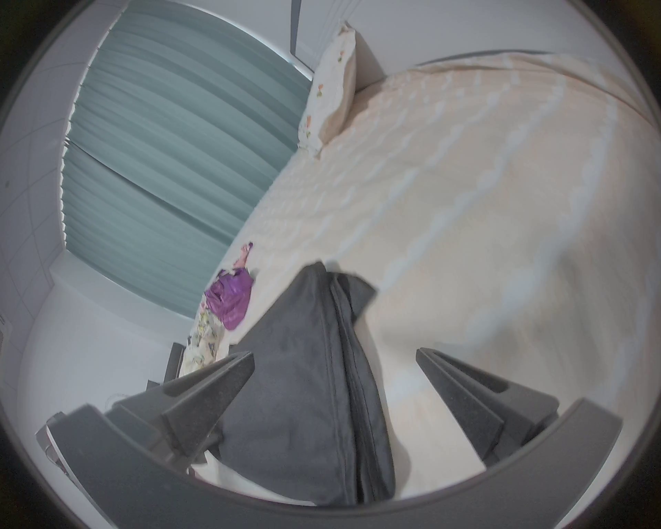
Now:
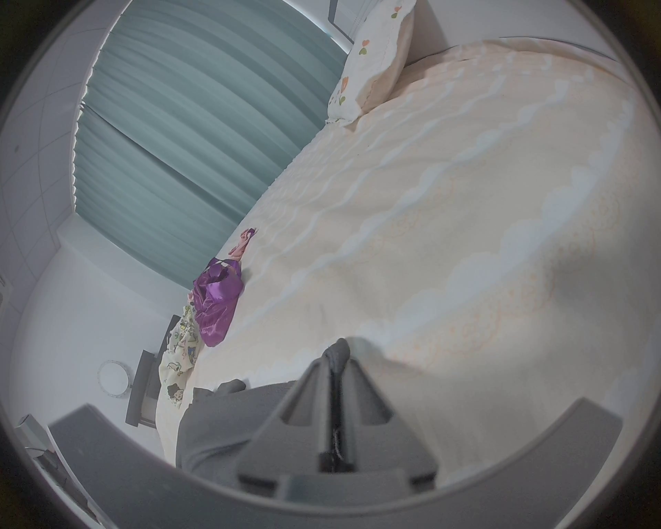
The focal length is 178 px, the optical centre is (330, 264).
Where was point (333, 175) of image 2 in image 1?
[307, 195]
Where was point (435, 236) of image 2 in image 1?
[350, 217]
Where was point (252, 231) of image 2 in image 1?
[251, 244]
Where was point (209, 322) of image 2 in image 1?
[231, 309]
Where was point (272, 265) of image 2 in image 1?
[275, 257]
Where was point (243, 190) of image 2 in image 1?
[230, 213]
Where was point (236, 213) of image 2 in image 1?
[226, 236]
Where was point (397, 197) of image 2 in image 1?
[338, 204]
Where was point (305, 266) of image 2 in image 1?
[297, 249]
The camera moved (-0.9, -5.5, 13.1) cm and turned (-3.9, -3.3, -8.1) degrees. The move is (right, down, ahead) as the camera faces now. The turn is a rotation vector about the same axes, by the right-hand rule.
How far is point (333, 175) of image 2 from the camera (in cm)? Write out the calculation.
Same point in image 1: (307, 195)
Lens distortion: small
Corrected for the turn = (307, 195) rotated by (3.9, 3.3, 8.1) degrees = (328, 179)
Shift in x = 328 - 333 = -5 px, too small to triangulate
Estimated depth ≈ 25.6 cm
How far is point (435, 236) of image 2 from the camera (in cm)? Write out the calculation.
Same point in image 1: (350, 217)
Lens distortion: too large to triangulate
Estimated depth ≈ 8.9 cm
